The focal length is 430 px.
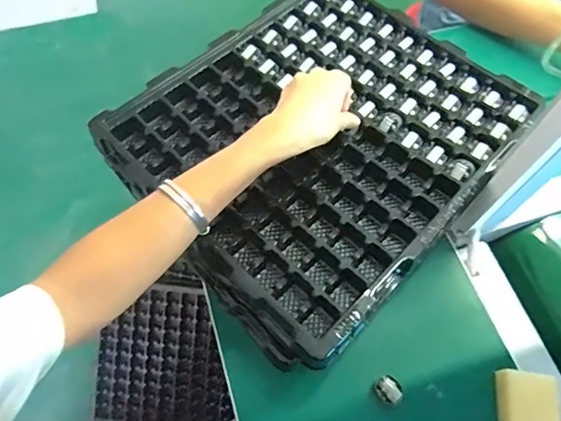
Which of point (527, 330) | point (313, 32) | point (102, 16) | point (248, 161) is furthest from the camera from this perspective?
point (102, 16)

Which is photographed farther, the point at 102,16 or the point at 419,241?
the point at 102,16

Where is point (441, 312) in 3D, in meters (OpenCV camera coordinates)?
(0.181, 0.114, 0.484)

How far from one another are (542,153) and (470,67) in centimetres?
20.5

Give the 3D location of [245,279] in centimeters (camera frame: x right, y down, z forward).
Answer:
(-3.3, 6.4, 40.5)

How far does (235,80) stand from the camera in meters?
0.542

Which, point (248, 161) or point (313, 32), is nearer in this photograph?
point (248, 161)

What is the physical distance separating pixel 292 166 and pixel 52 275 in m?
0.258

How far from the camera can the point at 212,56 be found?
53.7 cm

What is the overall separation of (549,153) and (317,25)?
33.5cm

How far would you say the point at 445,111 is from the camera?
19.84 inches

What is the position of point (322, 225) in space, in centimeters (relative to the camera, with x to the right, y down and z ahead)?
(4.4, 1.6, 45.8)

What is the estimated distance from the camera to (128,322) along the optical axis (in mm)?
530

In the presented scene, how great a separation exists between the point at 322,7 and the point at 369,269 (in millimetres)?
376

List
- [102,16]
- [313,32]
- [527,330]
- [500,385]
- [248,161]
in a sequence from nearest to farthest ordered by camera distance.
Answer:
[248,161]
[500,385]
[527,330]
[313,32]
[102,16]

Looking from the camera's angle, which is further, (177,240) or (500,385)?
(500,385)

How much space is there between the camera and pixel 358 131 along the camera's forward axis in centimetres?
50.1

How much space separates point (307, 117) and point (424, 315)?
0.262 metres

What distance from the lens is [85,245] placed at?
0.352 meters

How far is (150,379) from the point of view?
54.0 cm

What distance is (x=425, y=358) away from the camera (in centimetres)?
46.7

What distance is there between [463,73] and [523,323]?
1.008ft

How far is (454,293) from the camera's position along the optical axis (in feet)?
1.605
